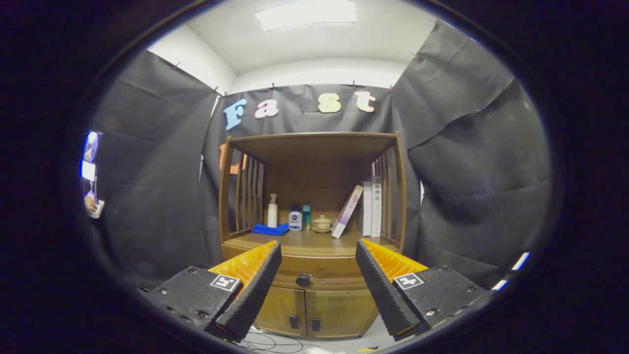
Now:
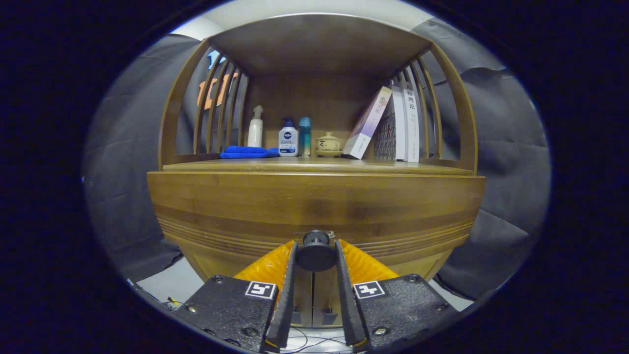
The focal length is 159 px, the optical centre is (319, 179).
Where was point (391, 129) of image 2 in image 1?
[362, 215]
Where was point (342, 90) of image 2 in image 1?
[333, 179]
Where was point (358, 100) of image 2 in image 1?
[344, 187]
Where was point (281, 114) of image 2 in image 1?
[290, 199]
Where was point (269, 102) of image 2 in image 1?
[280, 186]
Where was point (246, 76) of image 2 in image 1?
[262, 164]
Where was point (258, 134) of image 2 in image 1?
[274, 216]
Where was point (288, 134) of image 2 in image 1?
[295, 217]
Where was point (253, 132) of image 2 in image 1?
[271, 214]
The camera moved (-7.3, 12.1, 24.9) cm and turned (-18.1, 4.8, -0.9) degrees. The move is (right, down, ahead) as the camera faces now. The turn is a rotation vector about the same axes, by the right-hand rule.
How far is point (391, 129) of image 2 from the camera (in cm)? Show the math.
Match in image 1: (362, 215)
Lens distortion: too large to triangulate
Estimated depth ≈ 35.7 cm
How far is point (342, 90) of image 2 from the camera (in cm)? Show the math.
Match in image 1: (333, 179)
Lens distortion: too large to triangulate
Estimated depth ≈ 45.5 cm
